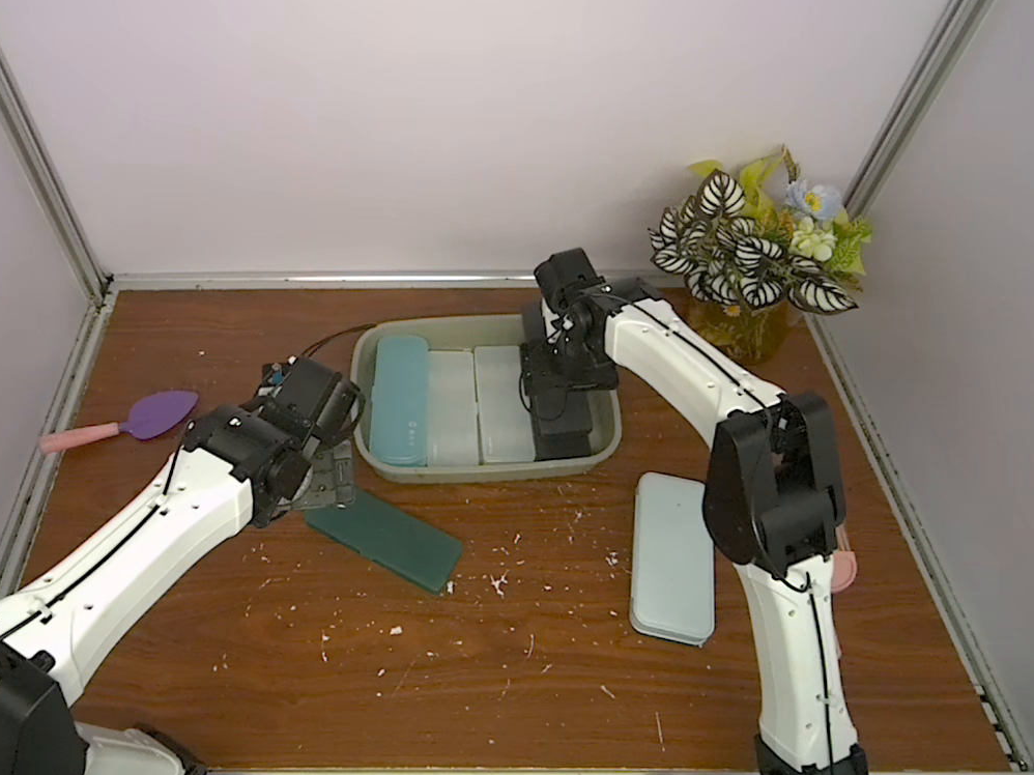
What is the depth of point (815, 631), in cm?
61.9
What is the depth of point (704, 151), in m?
1.088
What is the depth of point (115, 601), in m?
0.460
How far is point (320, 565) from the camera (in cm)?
93.2
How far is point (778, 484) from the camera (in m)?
0.612
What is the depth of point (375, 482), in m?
0.988
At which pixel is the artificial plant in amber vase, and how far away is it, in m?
(752, 247), 0.889 m
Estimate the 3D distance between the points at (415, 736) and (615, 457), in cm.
41.2
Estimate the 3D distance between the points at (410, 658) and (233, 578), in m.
0.238
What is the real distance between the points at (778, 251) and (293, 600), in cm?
71.1
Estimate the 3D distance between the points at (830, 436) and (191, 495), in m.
0.492
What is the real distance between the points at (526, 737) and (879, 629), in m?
0.437
